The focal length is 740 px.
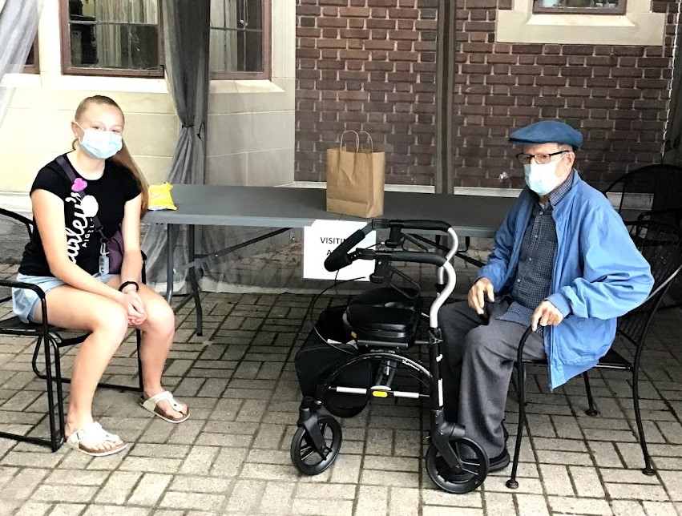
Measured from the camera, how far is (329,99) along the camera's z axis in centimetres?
457

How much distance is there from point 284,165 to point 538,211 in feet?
7.55

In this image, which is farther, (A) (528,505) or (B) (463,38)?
(B) (463,38)

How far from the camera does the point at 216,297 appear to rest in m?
4.68

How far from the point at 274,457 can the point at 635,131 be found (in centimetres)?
308

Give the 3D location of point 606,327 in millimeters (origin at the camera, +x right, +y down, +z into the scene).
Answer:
(897, 234, 2508)

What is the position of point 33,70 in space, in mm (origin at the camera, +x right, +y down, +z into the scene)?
(-2111, -1284, 5086)

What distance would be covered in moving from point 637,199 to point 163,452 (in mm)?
3237

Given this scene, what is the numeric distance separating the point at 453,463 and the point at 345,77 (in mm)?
2788

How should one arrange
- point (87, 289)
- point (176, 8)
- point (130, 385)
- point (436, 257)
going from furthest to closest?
point (176, 8)
point (130, 385)
point (87, 289)
point (436, 257)

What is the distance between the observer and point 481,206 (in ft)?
11.6

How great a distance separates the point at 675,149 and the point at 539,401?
205cm

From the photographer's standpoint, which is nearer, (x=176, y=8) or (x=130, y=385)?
(x=130, y=385)

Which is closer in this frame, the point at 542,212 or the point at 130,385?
the point at 542,212

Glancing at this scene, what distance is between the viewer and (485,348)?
2473mm

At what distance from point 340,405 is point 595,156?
109 inches

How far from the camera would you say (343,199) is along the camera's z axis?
3164mm

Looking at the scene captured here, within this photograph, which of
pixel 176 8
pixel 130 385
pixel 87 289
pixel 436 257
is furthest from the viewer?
pixel 176 8

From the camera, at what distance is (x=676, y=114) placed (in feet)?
14.3

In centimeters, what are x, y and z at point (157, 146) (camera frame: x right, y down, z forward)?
(-125, -76, 506)

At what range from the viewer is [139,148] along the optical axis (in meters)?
5.09

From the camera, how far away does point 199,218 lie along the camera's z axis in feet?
10.4

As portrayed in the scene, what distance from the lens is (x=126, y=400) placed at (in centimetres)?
317
